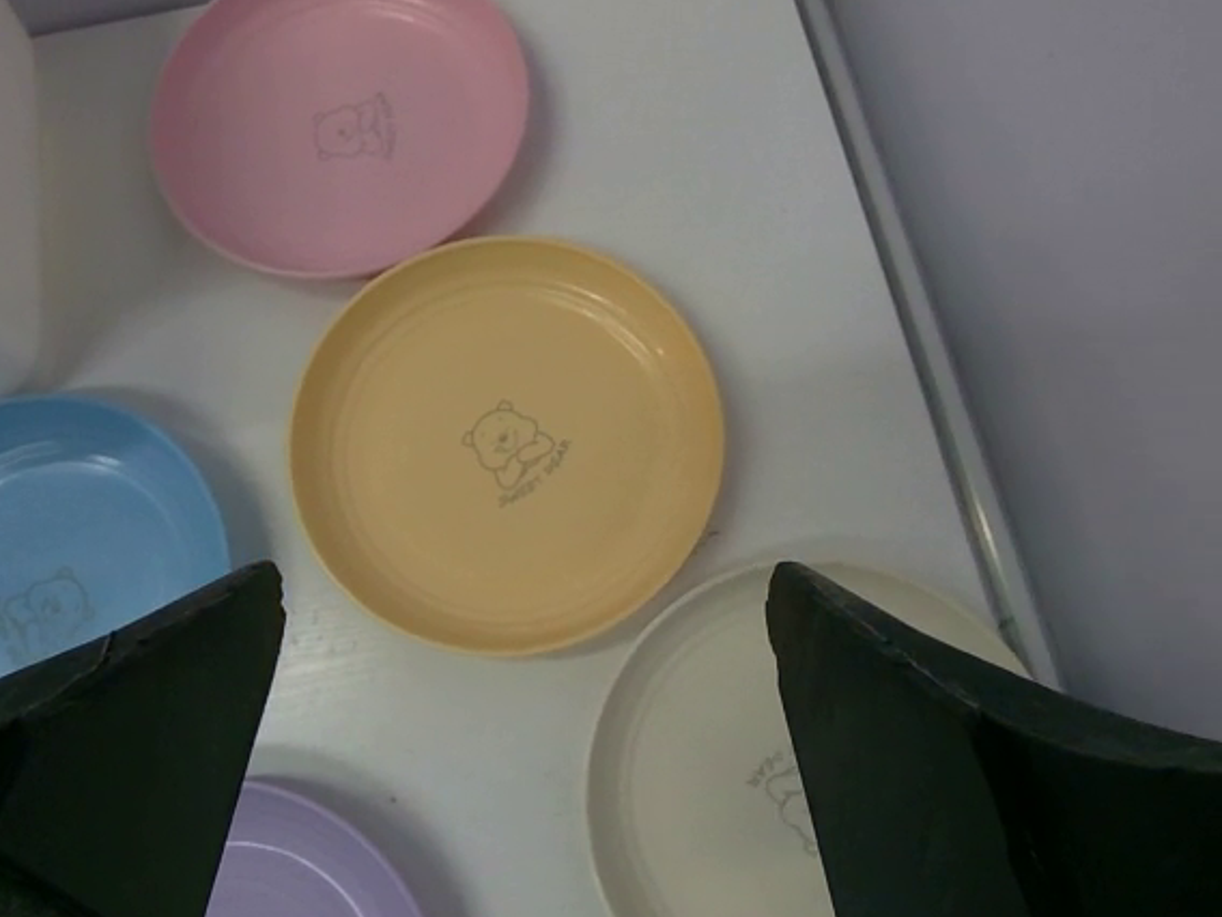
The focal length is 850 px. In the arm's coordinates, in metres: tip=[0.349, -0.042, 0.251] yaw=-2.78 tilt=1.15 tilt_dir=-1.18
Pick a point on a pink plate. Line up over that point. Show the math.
Pink plate: pixel (340, 113)
Going straight down, the gripper lands at: (575, 663)
Offset right in the image ≈ -0.127 m
Offset up in the image ≈ 0.291 m
Image right, in the arm's axes = (cos(yaw), sin(yaw)) = (cos(-2.78), sin(-2.78)) = (-0.935, -0.354)
Image up, in the arm's axes = (-sin(yaw), cos(yaw)) = (0.354, -0.935)
Move = offset right × image right + offset up × image up = -0.127 × (-0.935, -0.354) + 0.291 × (0.354, -0.935) = (0.222, -0.227) m
Goal = tip + move = (0.349, -0.042) + (0.222, -0.227) = (0.571, -0.269) m
Distance to move = √(0.222² + (-0.227)²) = 0.318 m
Lined up already (within 0.02 m)? 0.318 ≥ 0.02, so no
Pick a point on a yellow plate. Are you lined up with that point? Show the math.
Yellow plate: pixel (506, 431)
Going straight down, the gripper lands at: (575, 663)
Offset right in the image ≈ -0.033 m
Offset up in the image ≈ 0.109 m
Image right, in the arm's axes = (cos(yaw), sin(yaw)) = (cos(-2.78), sin(-2.78)) = (-0.935, -0.354)
Image up, in the arm's axes = (-sin(yaw), cos(yaw)) = (0.354, -0.935)
Move = offset right × image right + offset up × image up = -0.033 × (-0.935, -0.354) + 0.109 × (0.354, -0.935) = (0.069, -0.090) m
Goal = tip + move = (0.349, -0.042) + (0.069, -0.090) = (0.418, -0.132) m
Distance to move = √(0.069² + (-0.090)²) = 0.113 m
Lined up (within 0.02 m)? 0.113 ≥ 0.02, so no
